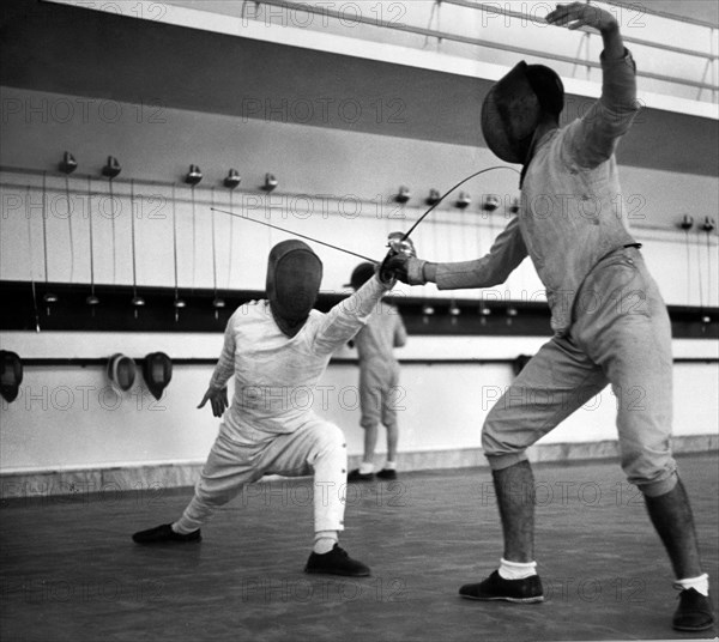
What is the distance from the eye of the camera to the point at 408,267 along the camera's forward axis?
11.7 feet

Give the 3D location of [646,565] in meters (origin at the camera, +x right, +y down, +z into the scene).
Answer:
(1.04, 0.89, 3.84)

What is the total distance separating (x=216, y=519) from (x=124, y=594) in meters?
1.95

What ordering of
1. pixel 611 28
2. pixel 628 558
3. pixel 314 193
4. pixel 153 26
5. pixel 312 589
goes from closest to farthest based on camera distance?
1. pixel 611 28
2. pixel 312 589
3. pixel 628 558
4. pixel 153 26
5. pixel 314 193

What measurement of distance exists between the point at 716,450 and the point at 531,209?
7608mm

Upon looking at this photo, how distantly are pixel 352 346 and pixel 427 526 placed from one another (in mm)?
3012

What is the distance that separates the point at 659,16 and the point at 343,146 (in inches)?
136

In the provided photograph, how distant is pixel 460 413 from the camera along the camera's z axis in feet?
28.6

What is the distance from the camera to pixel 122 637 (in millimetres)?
2758

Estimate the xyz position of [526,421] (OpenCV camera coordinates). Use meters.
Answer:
(0.51, 0.31, 3.23)

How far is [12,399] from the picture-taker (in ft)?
21.1

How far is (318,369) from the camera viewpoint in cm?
411

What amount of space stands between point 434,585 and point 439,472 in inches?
184

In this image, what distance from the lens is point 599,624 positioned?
9.36 ft

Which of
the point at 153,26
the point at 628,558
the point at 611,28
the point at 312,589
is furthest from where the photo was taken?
the point at 153,26

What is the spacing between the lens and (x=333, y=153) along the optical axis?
26.6 ft

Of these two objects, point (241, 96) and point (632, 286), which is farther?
point (241, 96)

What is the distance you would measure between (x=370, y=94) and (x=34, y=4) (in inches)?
103

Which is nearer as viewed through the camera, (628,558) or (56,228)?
(628,558)

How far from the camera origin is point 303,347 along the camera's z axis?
4043 millimetres

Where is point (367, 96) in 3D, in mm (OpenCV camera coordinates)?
(57, -1630, 7695)

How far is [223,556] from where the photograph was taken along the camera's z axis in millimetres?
4102

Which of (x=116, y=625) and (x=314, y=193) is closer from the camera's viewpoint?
(x=116, y=625)
